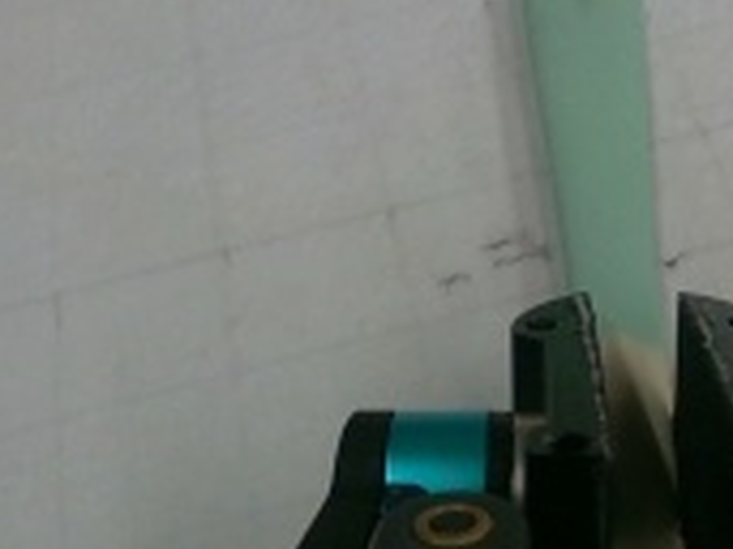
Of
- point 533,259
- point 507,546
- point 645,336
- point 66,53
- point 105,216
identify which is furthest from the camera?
point 66,53

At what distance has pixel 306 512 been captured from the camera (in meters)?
0.113

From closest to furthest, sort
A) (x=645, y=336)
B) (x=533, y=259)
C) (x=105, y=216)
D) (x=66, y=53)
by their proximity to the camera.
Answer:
1. (x=645, y=336)
2. (x=533, y=259)
3. (x=105, y=216)
4. (x=66, y=53)

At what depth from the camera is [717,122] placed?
0.131 meters

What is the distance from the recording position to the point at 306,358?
125 millimetres

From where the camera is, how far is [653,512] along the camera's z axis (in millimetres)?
89

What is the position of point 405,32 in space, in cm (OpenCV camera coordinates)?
(0.7, -3.9, 15.4)

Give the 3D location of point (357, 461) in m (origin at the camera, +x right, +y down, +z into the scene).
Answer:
(-0.001, 0.016, 0.081)

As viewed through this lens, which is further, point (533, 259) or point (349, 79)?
point (349, 79)

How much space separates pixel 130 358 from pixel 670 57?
90 mm

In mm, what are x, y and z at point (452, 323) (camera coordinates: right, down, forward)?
(12, 7, 123)

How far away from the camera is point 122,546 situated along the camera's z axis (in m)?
0.118

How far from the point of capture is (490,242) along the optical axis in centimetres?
12.8

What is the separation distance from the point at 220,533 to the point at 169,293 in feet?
0.121

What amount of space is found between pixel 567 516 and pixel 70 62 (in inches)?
5.00

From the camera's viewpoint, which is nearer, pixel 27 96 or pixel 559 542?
pixel 559 542

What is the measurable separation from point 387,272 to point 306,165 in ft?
0.079

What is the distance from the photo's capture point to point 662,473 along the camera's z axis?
0.090 m

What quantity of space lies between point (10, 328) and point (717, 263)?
9.8 cm

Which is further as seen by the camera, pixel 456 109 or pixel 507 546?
pixel 456 109

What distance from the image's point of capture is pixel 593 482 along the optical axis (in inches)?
2.69

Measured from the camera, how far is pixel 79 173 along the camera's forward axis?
0.499ft
